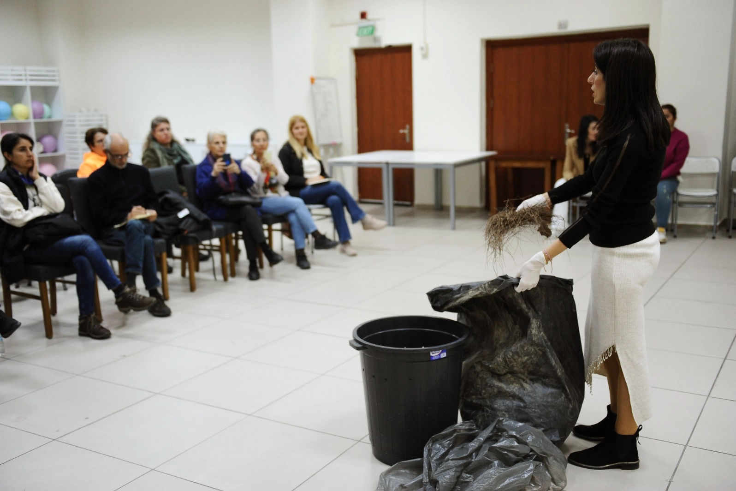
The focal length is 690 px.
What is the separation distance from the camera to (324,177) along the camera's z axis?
6348 millimetres

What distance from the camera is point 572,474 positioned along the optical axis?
2.42 metres

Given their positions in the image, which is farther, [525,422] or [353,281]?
[353,281]

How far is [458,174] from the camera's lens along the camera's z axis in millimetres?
8328

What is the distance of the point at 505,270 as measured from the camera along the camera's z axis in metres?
5.30

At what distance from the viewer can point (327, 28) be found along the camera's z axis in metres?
8.58

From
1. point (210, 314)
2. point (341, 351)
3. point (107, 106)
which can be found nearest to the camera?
point (341, 351)

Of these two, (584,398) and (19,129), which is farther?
(19,129)

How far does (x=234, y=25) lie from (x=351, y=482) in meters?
7.79

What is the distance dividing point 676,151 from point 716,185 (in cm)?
58

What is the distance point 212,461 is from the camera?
8.55 feet

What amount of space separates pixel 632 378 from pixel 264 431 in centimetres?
146

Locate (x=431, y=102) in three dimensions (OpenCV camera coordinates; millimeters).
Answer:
(754, -1690, 8117)

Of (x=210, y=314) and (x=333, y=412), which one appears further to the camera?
(x=210, y=314)

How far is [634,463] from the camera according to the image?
2.45 metres

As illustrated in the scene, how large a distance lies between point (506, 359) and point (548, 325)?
0.20m

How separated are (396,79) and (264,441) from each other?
21.0ft

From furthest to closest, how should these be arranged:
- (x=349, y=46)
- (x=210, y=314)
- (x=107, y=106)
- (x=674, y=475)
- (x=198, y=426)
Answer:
(x=107, y=106) → (x=349, y=46) → (x=210, y=314) → (x=198, y=426) → (x=674, y=475)

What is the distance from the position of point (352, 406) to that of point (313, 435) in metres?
0.30

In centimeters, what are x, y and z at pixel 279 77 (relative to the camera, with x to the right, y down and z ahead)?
(-110, -210, 858)

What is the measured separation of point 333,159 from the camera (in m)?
7.87

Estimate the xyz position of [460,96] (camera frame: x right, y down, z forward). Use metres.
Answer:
(1.07, -1.73, 7.95)

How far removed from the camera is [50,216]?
4105 millimetres
